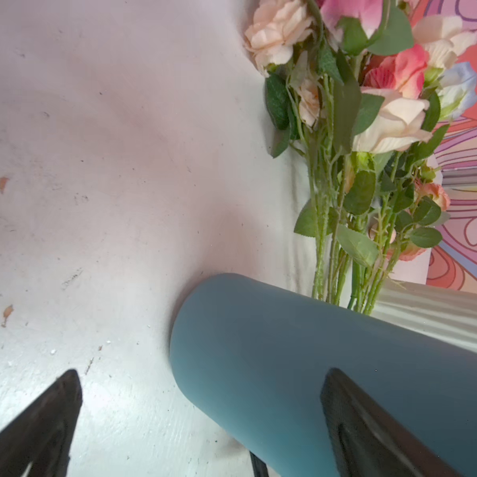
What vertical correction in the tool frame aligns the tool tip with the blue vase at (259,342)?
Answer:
down: 1.1 in
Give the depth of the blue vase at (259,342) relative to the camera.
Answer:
5.8 in
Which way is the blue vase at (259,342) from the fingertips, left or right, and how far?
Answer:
right: 1.3 in
